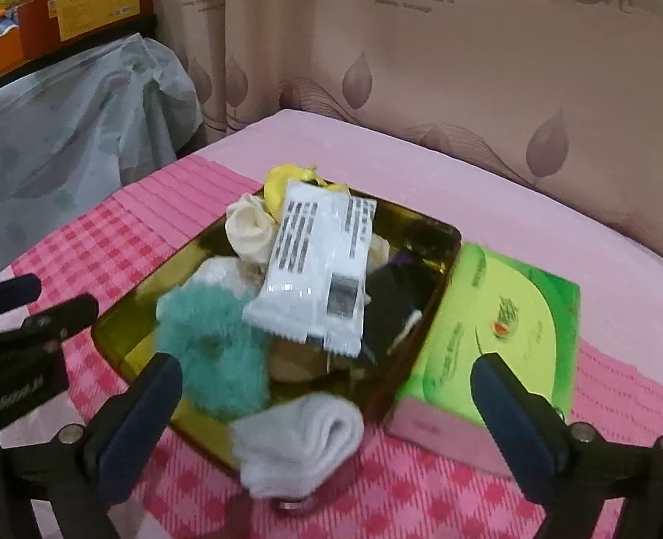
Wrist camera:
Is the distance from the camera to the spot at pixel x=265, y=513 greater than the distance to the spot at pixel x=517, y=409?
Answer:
Yep
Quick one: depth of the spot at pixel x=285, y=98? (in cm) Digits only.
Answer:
60.9
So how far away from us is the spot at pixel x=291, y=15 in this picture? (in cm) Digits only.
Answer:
47.6
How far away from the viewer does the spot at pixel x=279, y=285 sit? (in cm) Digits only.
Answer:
17.9
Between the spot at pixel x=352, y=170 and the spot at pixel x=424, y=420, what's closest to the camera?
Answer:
spot at pixel x=424, y=420
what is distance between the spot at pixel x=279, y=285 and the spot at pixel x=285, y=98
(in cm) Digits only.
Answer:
54.0
